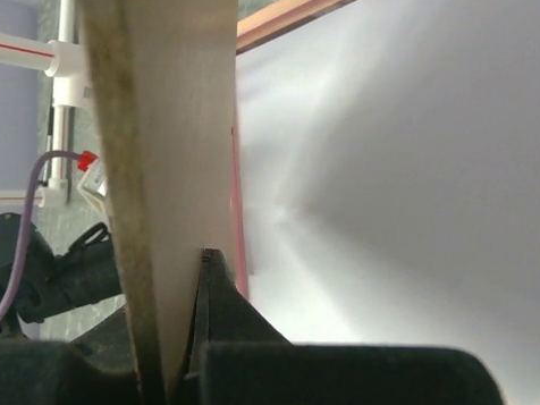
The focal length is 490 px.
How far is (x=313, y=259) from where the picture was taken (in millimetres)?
464

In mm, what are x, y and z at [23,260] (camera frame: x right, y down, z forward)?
(-204, 48, 388)

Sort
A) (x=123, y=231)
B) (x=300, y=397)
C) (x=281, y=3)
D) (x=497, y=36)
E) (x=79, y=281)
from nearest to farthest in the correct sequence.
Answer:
(x=300, y=397) → (x=123, y=231) → (x=497, y=36) → (x=79, y=281) → (x=281, y=3)

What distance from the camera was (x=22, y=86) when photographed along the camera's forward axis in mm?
941

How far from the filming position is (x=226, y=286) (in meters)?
0.108

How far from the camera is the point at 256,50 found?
0.511 metres

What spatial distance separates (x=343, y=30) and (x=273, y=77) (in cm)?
8.8

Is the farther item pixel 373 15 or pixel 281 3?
pixel 281 3

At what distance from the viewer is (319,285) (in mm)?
460

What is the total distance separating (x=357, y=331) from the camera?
1.418 ft

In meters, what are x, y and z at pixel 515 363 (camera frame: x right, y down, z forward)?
(0.163, 0.108, 0.348)

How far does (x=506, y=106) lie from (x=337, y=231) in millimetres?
167

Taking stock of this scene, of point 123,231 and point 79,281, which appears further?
point 79,281

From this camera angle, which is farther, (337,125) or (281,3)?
(281,3)

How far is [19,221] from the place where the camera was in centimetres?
40.3

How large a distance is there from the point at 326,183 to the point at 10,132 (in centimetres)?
74.9

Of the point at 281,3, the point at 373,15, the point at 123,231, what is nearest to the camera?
the point at 123,231

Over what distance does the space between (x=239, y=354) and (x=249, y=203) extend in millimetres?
490

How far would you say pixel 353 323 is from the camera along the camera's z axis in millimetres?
436

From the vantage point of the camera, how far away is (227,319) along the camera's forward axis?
8.9 centimetres

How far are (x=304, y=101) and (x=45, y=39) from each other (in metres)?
0.688

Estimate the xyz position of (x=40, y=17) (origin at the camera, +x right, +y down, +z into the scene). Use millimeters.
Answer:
(-461, -371, 934)
